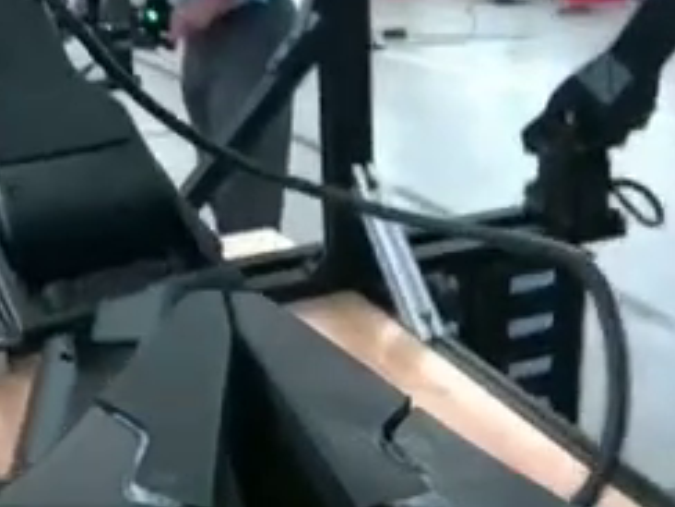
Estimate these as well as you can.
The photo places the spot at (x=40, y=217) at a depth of 0.304 m.
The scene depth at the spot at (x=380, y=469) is 0.068 m.
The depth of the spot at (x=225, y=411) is 0.079 m.
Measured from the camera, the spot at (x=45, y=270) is 0.307 m away.
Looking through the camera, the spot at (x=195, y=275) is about 0.322 m away.
